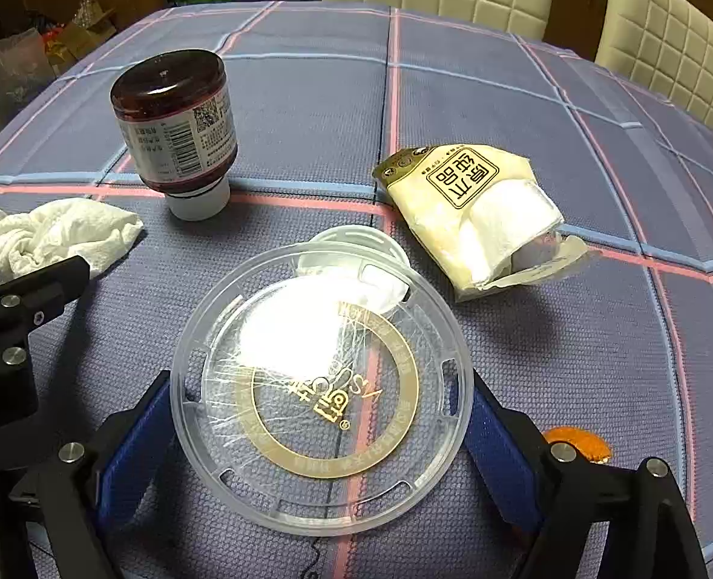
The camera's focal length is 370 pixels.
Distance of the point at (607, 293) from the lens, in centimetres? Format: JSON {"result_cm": 15.1}
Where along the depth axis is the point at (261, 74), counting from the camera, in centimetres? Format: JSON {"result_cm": 23.3}
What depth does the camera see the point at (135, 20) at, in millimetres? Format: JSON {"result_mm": 1410}
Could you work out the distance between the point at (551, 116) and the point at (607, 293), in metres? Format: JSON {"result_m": 0.164}
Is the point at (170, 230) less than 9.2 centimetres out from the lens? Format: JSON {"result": false}
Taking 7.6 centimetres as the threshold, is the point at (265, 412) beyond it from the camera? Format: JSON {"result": true}
